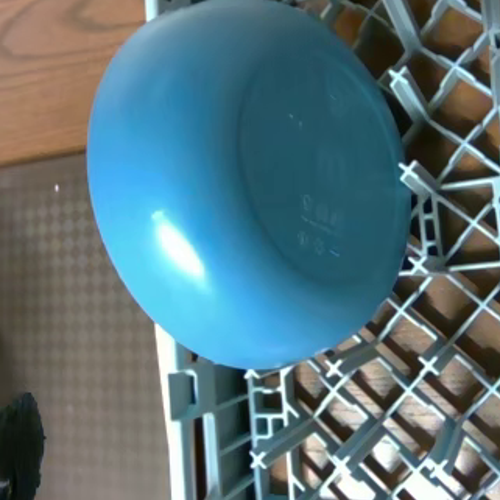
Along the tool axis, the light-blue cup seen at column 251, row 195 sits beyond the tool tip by 13 centimeters.
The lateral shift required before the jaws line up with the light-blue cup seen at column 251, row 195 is 2 centimeters to the left.
